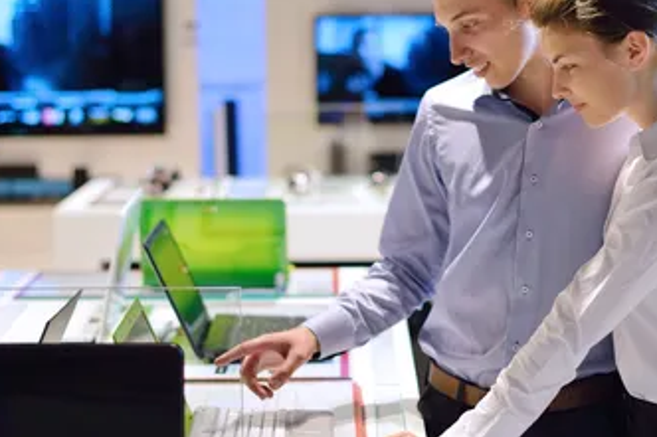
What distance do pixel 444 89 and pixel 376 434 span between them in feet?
1.96

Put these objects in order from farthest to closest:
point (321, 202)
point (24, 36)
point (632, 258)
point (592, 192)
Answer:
point (24, 36)
point (321, 202)
point (592, 192)
point (632, 258)

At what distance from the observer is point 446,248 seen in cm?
231

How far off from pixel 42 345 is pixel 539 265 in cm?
79

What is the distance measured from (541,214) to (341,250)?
2231mm

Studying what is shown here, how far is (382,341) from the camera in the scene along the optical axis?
2762 mm

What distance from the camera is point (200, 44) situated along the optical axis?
6317 mm

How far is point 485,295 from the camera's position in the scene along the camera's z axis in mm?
2126

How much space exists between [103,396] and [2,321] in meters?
0.32

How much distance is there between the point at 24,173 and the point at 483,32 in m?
4.67

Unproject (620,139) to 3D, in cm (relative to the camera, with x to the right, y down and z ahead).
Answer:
(46, -12, 205)

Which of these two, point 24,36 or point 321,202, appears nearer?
point 321,202

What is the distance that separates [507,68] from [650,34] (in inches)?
12.9

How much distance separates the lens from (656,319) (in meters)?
1.81

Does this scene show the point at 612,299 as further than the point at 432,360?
No

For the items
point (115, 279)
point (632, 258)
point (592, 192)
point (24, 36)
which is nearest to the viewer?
point (632, 258)

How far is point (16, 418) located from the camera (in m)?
1.73

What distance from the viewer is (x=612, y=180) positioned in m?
2.04

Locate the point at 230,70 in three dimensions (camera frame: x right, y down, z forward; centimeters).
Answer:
(-47, -72, 634)

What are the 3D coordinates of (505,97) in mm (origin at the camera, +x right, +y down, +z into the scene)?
(294, -200, 2159)

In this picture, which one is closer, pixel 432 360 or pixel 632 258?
pixel 632 258

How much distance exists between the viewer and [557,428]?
2054mm

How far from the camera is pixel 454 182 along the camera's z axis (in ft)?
7.18
